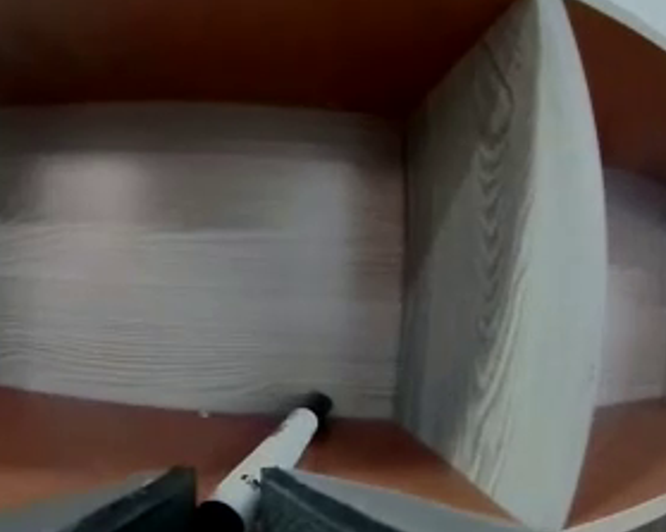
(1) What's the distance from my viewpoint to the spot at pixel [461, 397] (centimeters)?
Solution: 17.0 centimeters
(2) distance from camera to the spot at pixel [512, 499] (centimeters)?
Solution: 12.4 centimeters
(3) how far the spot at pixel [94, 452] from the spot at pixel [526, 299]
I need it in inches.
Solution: 7.4 inches
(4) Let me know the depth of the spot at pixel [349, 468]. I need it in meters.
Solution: 0.151 meters
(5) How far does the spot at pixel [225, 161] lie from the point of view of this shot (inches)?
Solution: 8.7 inches
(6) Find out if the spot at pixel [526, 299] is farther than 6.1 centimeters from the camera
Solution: yes
